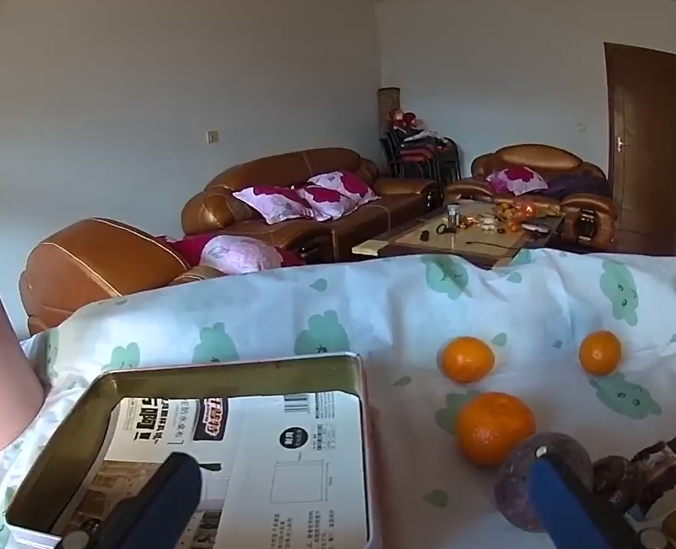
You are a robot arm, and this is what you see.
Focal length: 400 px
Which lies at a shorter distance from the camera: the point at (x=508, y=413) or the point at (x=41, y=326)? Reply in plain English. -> The point at (x=508, y=413) is closer.
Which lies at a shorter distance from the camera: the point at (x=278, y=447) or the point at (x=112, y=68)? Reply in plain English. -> The point at (x=278, y=447) is closer.
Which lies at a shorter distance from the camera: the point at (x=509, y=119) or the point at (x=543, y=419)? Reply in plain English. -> The point at (x=543, y=419) is closer.
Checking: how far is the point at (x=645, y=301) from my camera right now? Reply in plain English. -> Approximately 291 mm.
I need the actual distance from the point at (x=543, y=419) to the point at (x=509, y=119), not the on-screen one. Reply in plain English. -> The distance is about 4343 mm.
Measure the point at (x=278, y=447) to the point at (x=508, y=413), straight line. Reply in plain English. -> The distance is about 143 mm.
